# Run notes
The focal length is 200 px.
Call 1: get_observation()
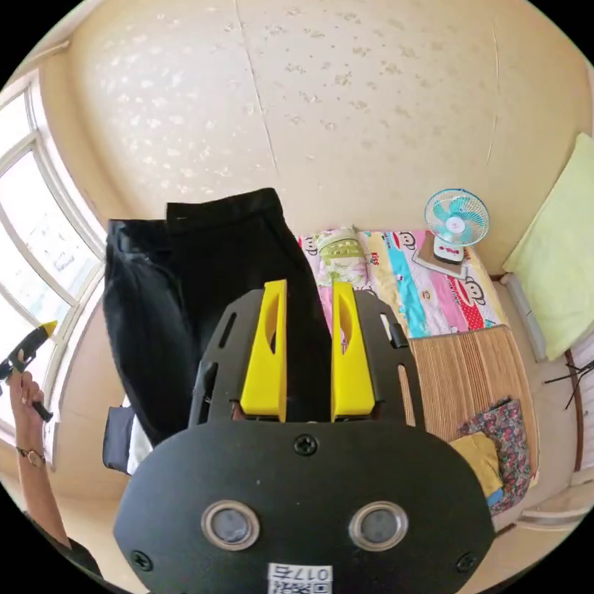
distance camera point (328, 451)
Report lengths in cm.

4.5

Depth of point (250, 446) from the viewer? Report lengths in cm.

4.6

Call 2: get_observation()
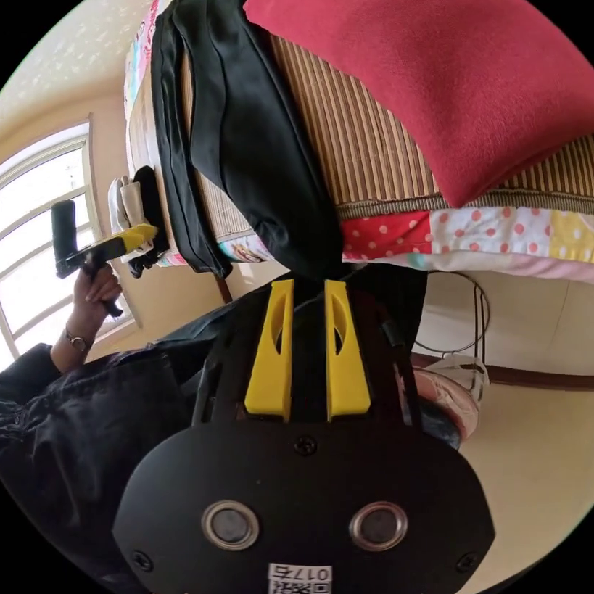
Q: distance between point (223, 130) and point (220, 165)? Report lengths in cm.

5.0

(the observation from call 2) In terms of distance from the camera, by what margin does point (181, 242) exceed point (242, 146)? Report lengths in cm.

29.3

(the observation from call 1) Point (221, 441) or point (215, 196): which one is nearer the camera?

point (221, 441)

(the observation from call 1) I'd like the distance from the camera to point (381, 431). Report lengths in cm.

4.8

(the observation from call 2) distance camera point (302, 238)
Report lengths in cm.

21.4

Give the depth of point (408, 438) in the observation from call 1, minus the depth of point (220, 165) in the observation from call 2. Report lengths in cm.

-18.6

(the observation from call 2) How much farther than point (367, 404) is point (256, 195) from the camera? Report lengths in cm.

15.5

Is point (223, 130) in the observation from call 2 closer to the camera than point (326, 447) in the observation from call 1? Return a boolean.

False

